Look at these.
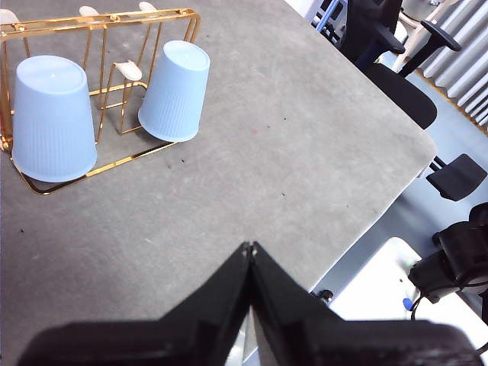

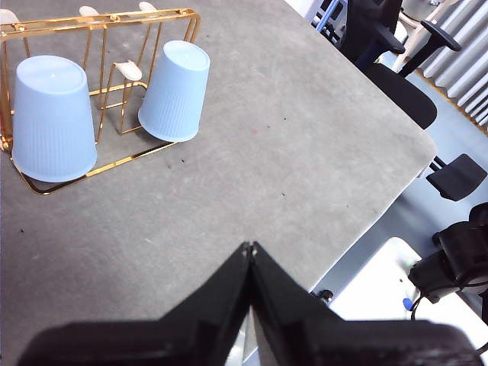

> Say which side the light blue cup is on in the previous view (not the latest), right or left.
Left
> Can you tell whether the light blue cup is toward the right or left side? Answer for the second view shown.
Left
